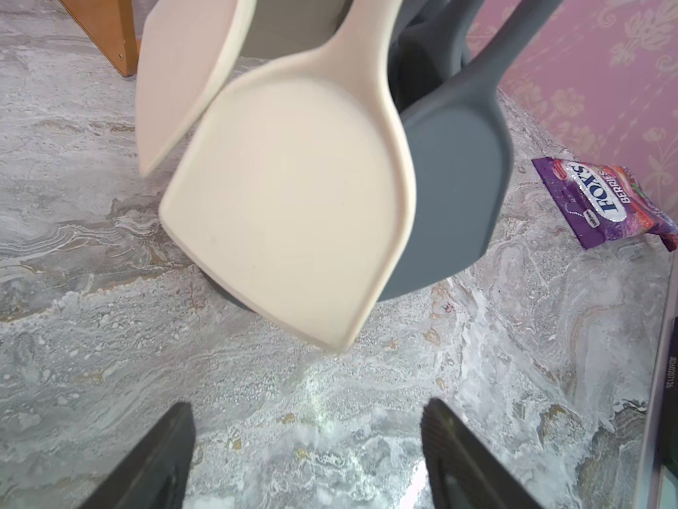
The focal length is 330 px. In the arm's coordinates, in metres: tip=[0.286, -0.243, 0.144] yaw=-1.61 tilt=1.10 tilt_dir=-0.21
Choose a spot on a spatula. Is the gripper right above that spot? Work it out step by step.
Spatula: at (288, 204)
Where the gripper would land: (239, 444)
Gap right in the picture: about -0.010 m (measured parallel to the ground, though from here the point appears right of the landing spot)
Gap up in the picture: about 0.065 m
Picture right, in the arm's axes = (cos(yaw), sin(yaw)) = (cos(-1.61), sin(-1.61)) = (-0.039, -0.999)
Picture up, in the arm's axes = (-sin(yaw), cos(yaw)) = (0.999, -0.039)
Move = gap right * picture right + gap up * picture up = -0.010 * (-0.039, -0.999) + 0.065 * (0.999, -0.039) = (0.065, 0.007) m
Target = tip + move = (0.286, -0.243) + (0.065, 0.007) = (0.351, -0.236) m
Distance to move = sqrt(0.065^2 + 0.007^2) = 0.065 m
Lined up (within 0.02 m)? 0.065 >= 0.02, so no
